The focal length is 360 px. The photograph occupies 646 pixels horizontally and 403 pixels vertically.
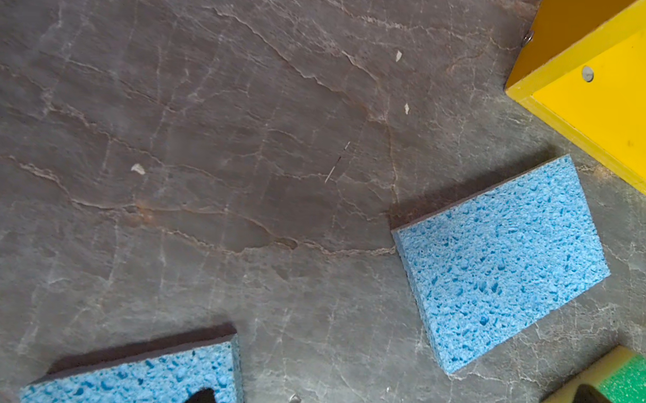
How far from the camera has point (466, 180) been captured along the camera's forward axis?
20.2cm

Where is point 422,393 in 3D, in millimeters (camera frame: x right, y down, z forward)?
(55, 98, 188)

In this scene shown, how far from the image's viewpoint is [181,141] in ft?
0.621

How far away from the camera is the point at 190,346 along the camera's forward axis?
6.71 inches

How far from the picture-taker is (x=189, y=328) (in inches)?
7.16

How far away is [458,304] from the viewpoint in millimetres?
181

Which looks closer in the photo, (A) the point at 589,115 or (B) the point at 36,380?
(B) the point at 36,380

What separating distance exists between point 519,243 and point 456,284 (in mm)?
44

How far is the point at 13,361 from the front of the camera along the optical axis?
176mm

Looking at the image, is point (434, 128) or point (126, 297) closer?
point (126, 297)

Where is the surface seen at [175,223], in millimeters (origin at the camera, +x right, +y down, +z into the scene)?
(-67, 10, 186)

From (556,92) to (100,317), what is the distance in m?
0.264

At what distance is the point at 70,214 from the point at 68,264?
2.0 centimetres

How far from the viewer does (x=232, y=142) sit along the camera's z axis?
0.191 meters

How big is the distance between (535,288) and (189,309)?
0.180 metres

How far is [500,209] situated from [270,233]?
0.409 feet

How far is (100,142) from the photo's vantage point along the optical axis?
0.611 ft

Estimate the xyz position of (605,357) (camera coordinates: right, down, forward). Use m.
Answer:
(0.179, 0.094, 0.197)

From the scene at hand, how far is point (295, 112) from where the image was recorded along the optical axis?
19.5cm

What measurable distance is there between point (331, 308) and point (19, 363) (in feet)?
0.422

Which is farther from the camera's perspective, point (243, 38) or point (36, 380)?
point (243, 38)
